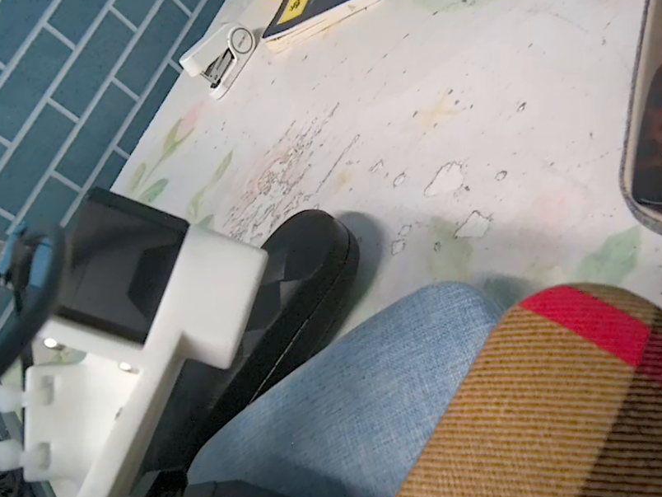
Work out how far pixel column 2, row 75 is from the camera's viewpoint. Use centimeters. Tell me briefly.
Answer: 64.1 cm from the camera.
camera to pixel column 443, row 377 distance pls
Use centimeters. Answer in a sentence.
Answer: Pixel column 443, row 377 sits about 16.9 cm away.
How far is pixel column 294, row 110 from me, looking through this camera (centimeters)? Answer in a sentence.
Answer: It's about 41.7 cm away.
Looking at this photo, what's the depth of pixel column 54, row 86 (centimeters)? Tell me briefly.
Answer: Roughly 67.4 cm from the viewpoint.
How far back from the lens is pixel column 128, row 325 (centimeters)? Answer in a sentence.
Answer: I'd estimate 13.8 cm.
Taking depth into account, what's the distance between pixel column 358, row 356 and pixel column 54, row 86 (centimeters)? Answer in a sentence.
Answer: I get 61.5 cm.
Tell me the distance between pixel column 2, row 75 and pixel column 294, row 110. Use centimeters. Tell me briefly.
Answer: About 40.7 cm apart.
